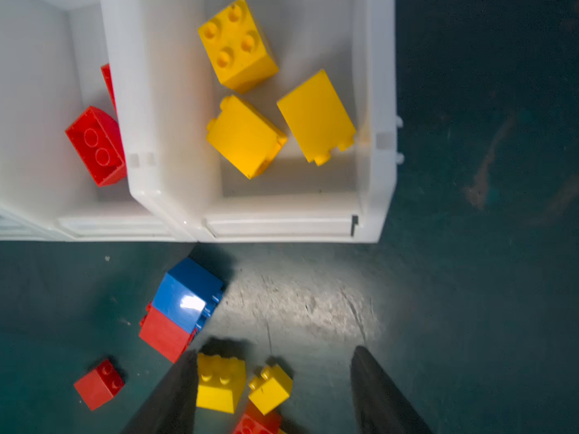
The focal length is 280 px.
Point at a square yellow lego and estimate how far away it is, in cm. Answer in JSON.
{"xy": [311, 106], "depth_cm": 16.0}
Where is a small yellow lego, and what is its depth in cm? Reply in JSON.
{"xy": [243, 135], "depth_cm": 16.8}
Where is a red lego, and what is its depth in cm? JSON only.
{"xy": [95, 135], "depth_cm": 21.3}
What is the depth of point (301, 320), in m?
0.225
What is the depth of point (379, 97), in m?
0.114
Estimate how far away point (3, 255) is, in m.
0.294
